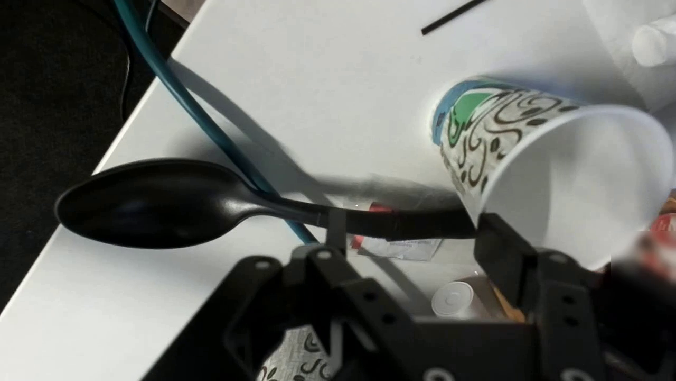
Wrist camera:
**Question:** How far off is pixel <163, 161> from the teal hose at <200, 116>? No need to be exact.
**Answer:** The distance is about 3 centimetres.

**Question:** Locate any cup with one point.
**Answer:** <491, 133>

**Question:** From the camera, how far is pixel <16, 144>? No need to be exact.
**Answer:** It's roughly 113 centimetres from the lens.

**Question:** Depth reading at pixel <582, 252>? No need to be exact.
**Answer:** About 20 centimetres.

